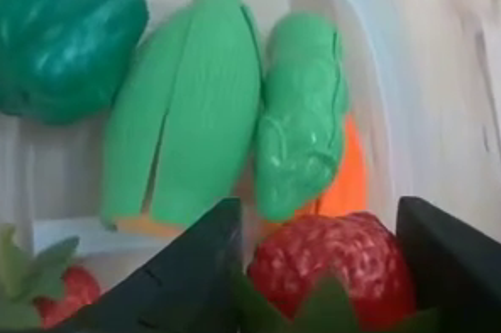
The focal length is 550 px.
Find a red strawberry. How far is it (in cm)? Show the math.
Location: (330, 266)
Endpoints: (247, 270), (408, 270)
Size in pixels = 408 - 247 = 161 px
True size ≈ 2.6 cm
Depth = focal length · true size / size in pixels = 550 · 2.6 / 161 = 8.9 cm
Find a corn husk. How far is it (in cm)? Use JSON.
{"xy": [183, 107], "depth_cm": 15.9}
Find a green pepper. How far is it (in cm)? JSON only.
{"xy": [48, 32], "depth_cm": 14.9}
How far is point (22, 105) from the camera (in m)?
0.157
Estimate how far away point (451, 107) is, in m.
0.293
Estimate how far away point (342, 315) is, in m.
0.081
